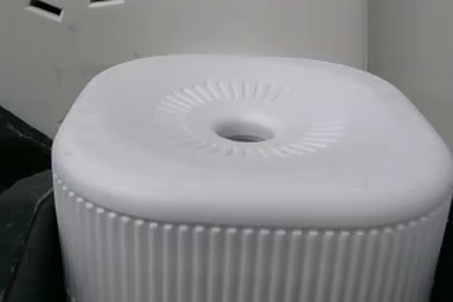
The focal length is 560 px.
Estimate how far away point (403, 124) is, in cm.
8.1
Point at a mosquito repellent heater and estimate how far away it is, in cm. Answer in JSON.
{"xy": [250, 230], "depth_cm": 6.4}
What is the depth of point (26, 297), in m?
0.066
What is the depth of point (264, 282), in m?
0.066
